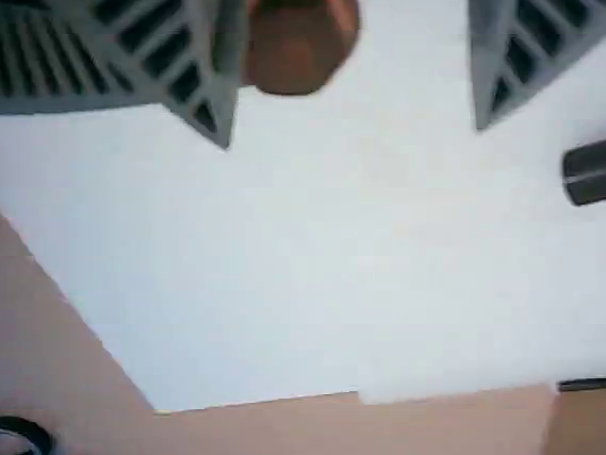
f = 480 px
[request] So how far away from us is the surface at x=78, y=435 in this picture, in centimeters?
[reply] 22.2 cm
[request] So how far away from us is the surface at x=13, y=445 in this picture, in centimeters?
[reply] 21.5 cm
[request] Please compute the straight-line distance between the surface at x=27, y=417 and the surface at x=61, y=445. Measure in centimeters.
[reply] 2.1 cm
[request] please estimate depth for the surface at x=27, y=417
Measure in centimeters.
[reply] 21.7 cm
